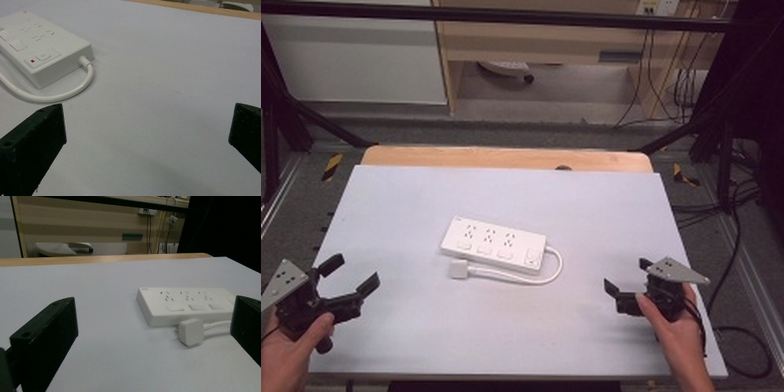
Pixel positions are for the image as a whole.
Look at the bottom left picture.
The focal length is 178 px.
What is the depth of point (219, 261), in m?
0.659
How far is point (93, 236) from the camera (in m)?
1.484
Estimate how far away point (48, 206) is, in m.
1.223
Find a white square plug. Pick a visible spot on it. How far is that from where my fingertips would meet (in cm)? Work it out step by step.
Where the fingertips would meet: pixel (149, 305), depth ~ 11.4 cm
White square plug: pixel (191, 331), depth ~ 26.3 cm
Forward = object depth - fingertip depth = 26.3 - 11.4 = 14.9 cm
Right of the fingertips ~ 7.5 cm
Down from the fingertips ~ 4.9 cm
Total distance = sqrt(forward**2 + right**2 + down**2) = sqrt(14.9**2 + 7.5**2 + 4.9**2) = 17.4 cm
